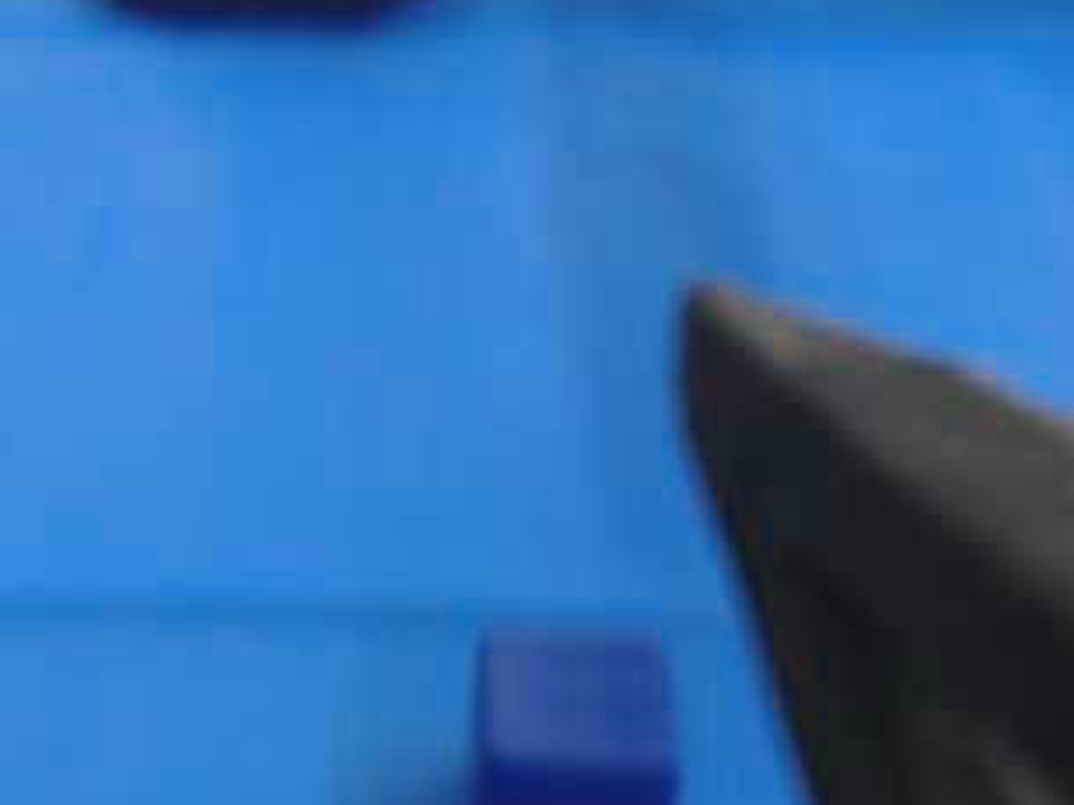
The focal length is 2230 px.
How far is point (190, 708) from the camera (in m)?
0.503
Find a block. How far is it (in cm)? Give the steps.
Location: (571, 768)
Edges: (475, 761), (674, 770)
Size in pixels = √((674 - 475)² + (770 - 761)²) = 199 px
True size ≈ 3.9 cm
Distance from the camera = focal length × true size / size in pixels = 2230 × 3.9 / 199 = 43.7 cm
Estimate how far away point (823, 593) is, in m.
0.141
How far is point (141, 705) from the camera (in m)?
0.503
